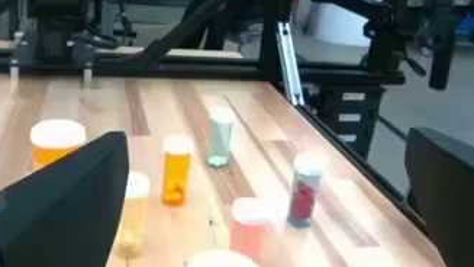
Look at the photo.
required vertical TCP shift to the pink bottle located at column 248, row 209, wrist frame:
0.155 m down
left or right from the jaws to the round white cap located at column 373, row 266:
Right
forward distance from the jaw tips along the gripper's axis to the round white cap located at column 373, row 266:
0.137 m
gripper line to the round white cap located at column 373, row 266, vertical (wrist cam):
0.161 m down
